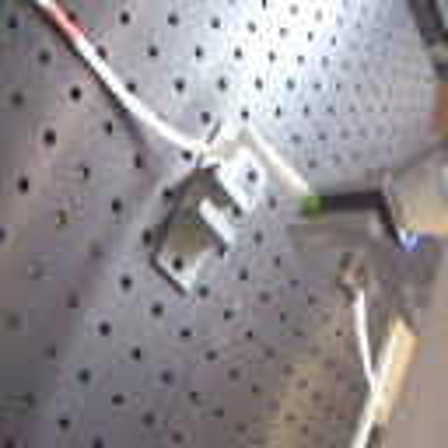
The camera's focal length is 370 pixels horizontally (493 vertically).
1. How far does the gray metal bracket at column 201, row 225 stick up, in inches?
1.1 inches
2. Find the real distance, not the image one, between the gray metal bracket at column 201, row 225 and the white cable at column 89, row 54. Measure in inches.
4.0 inches
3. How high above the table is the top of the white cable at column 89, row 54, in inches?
1.7 inches
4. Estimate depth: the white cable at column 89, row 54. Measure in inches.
7.6 inches
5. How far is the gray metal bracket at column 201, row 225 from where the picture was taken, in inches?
8.8 inches
